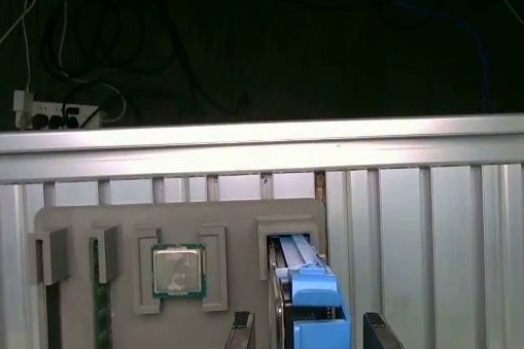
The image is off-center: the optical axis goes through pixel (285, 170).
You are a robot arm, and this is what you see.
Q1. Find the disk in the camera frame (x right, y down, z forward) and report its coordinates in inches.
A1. (0.5, 2.2, 5.7)

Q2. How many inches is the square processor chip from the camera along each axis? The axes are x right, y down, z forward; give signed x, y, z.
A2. (-2.9, 2.7, 11.0)

